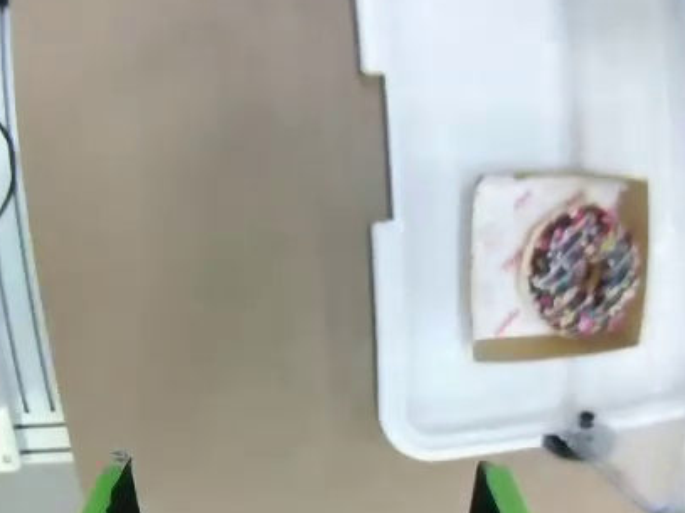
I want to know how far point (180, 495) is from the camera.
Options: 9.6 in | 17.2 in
17.2 in
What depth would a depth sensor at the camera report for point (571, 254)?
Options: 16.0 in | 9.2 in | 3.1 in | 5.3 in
16.0 in
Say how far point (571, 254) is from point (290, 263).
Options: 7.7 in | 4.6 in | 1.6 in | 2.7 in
7.7 in
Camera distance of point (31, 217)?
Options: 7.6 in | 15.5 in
15.5 in
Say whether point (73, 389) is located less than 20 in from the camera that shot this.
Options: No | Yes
Yes
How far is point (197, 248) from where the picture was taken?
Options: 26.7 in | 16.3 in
16.3 in
